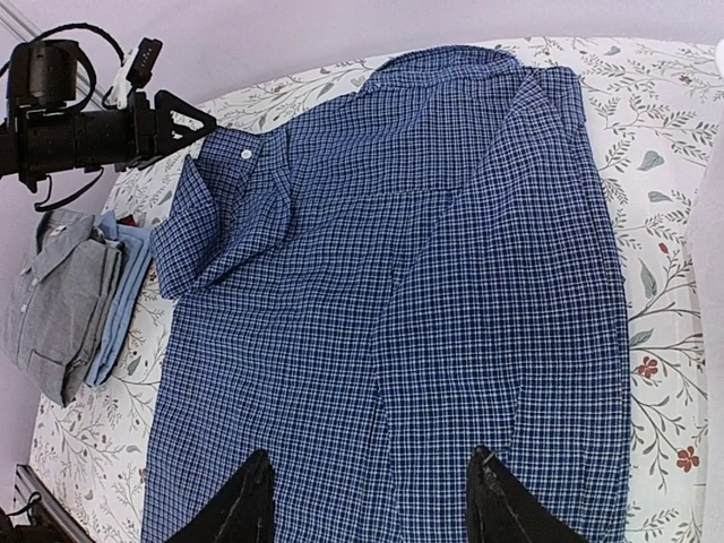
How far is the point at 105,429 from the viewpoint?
1.270ft

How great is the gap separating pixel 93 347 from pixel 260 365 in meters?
0.24

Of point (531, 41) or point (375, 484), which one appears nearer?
point (375, 484)

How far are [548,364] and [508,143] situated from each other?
0.18 meters

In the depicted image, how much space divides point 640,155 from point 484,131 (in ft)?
0.50

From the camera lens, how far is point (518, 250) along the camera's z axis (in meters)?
0.27

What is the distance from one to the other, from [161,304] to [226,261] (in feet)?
0.45

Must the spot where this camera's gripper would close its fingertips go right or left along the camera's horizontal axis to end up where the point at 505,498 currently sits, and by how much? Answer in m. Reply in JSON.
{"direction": "right", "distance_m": 0.027}

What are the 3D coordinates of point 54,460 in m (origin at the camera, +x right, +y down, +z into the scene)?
(-0.475, 0.294, 0.408)

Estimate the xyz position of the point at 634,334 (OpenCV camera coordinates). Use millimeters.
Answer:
(195, 47, 229)

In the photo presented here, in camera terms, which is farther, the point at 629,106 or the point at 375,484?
the point at 629,106

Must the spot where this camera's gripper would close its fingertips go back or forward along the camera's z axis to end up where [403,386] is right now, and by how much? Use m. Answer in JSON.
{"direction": "forward", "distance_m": 0.180}

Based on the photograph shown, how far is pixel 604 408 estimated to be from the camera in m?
0.21

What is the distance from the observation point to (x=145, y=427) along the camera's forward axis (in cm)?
36.2

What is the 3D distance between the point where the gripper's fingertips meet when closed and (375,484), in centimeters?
19.3

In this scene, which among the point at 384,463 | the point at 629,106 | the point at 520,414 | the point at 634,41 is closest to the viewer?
the point at 520,414

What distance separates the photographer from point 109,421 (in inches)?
15.33

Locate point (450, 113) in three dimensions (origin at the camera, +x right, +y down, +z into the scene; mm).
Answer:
(87, -156, 358)

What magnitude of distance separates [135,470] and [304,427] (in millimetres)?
240

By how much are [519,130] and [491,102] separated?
7.6 centimetres

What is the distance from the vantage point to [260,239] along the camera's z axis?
0.37m

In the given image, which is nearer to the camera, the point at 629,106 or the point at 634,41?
the point at 629,106

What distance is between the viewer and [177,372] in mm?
357

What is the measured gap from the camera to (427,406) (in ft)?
0.85

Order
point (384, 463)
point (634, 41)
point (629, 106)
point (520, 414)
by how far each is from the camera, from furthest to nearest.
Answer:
point (634, 41) → point (629, 106) → point (384, 463) → point (520, 414)

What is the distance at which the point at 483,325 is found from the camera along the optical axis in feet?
0.86

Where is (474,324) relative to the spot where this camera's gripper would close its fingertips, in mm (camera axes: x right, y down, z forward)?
(77, -14, 170)
